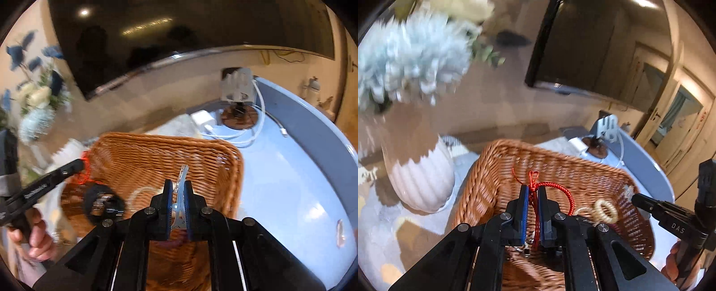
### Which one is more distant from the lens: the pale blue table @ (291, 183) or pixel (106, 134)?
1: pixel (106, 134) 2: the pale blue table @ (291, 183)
1

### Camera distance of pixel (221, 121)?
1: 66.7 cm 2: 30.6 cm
2

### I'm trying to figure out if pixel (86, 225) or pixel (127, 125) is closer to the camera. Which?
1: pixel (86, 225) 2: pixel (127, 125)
1

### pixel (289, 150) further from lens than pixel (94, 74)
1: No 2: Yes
2

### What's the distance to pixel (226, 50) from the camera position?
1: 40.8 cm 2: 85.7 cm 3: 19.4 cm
3

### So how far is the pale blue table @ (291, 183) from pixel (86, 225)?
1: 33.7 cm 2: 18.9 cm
1

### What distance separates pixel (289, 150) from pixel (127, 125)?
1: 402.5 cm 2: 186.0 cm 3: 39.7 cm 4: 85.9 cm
3

